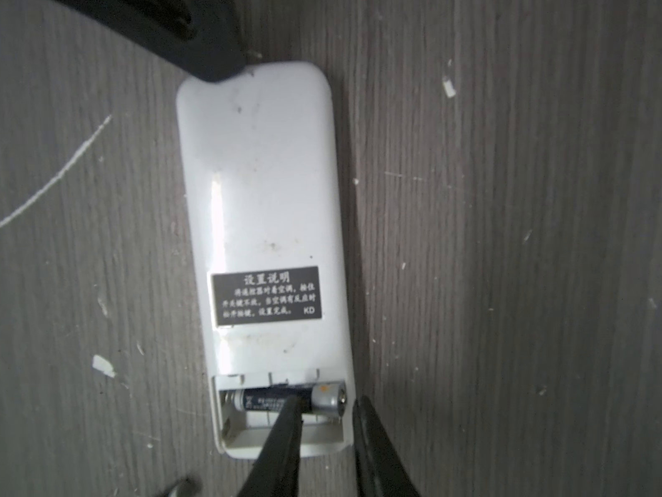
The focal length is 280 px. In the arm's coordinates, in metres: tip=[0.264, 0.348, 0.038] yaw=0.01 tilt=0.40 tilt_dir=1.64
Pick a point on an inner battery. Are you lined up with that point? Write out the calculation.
Inner battery: pixel (323, 397)
Going straight down, the gripper lands at: (327, 408)
Gap right in the image ≈ -0.002 m
Gap up in the image ≈ 0.003 m
Image right, in the arm's axes = (cos(yaw), sin(yaw)) = (cos(0.01), sin(0.01)) = (1.000, 0.010)
Image up, in the arm's axes = (-sin(yaw), cos(yaw)) = (-0.010, 1.000)
Move = gap right · image right + gap up · image up = -0.002 · (1.000, 0.010) + 0.003 · (-0.010, 1.000) = (-0.002, 0.003) m
New position = tip + move = (0.264, 0.348) + (-0.002, 0.003) = (0.262, 0.351) m
Length of the move = √((-0.002)² + 0.003²) = 0.004 m
Lined up (within 0.02 m)? 0.004 < 0.02, so yes
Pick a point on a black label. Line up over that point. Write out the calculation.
Black label: pixel (270, 294)
Going straight down, the gripper lands at: (327, 408)
Gap right in the image ≈ -0.020 m
Gap up in the image ≈ 0.036 m
Image right, in the arm's axes = (cos(yaw), sin(yaw)) = (cos(0.01), sin(0.01)) = (1.000, 0.010)
Image up, in the arm's axes = (-sin(yaw), cos(yaw)) = (-0.010, 1.000)
Move = gap right · image right + gap up · image up = -0.020 · (1.000, 0.010) + 0.036 · (-0.010, 1.000) = (-0.020, 0.036) m
New position = tip + move = (0.264, 0.348) + (-0.020, 0.036) = (0.244, 0.384) m
Length of the move = √((-0.020)² + 0.036²) = 0.041 m
Lined up before the move (within 0.02 m)? 0.041 ≥ 0.02, so no
